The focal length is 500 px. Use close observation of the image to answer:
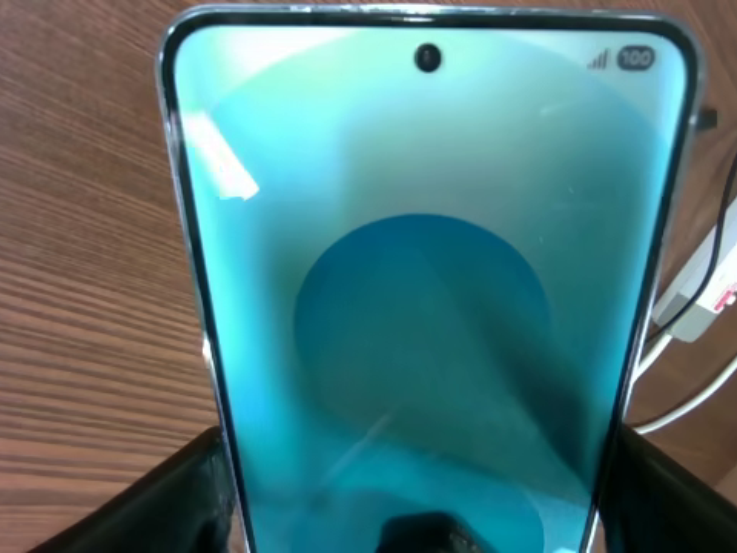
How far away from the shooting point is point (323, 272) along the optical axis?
0.256 ft

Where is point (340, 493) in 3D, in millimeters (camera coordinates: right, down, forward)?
(-5, 40, 93)

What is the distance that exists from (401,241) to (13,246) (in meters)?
0.205

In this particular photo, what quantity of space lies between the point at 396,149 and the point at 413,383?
0.126 ft

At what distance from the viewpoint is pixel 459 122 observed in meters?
0.069

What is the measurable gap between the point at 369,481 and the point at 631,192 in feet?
0.218

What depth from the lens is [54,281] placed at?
0.228 metres

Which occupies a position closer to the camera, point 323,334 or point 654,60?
point 654,60

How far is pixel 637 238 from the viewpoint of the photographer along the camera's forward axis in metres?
0.070

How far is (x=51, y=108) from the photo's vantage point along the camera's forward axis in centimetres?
19.6

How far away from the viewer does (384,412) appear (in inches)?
3.38

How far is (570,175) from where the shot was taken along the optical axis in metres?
0.068

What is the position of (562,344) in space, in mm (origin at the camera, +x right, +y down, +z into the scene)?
(32, 11, 78)

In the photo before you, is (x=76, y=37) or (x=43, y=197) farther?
(x=43, y=197)

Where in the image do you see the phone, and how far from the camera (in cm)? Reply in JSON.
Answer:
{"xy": [424, 292], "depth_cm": 7.8}

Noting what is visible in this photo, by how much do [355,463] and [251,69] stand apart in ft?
0.219

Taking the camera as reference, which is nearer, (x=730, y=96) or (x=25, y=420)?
(x=25, y=420)

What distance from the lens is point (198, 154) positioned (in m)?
0.074
